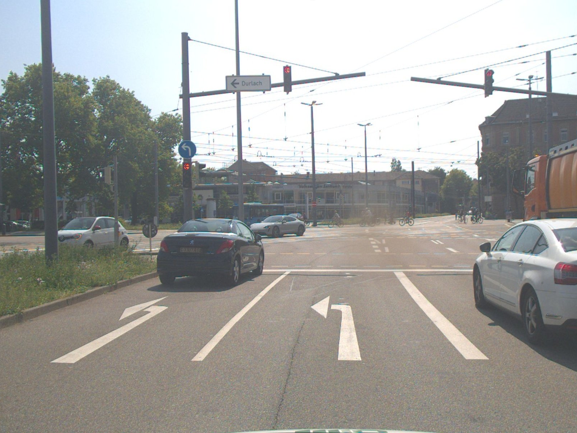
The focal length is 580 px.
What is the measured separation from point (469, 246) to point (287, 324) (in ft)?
71.4

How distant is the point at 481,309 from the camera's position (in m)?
9.43

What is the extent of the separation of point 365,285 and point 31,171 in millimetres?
73840

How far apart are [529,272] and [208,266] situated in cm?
679

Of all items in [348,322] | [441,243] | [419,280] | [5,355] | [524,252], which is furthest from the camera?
[441,243]

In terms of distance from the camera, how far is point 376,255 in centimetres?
2238

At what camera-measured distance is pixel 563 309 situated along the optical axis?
627 cm

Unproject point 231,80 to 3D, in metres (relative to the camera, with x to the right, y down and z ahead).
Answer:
(-1.89, -4.32, 19.51)

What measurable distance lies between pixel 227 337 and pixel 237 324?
0.79 meters

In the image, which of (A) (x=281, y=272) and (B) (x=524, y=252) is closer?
(B) (x=524, y=252)

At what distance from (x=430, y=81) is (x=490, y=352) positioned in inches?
583

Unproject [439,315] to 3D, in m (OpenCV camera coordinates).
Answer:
(2.33, 1.44, 8.88)

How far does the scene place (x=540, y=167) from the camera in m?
15.0

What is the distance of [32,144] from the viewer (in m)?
72.4

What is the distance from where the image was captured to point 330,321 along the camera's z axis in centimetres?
825

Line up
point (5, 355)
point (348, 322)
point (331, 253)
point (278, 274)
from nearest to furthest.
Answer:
point (5, 355), point (348, 322), point (278, 274), point (331, 253)

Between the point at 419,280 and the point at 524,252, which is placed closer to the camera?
the point at 524,252

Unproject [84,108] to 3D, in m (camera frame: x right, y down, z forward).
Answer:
(-24.34, -12.35, 70.49)

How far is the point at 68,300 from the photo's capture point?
9734 millimetres

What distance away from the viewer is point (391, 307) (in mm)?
9535

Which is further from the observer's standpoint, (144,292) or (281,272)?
(281,272)

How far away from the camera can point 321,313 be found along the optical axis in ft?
29.4

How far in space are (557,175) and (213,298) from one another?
858 cm
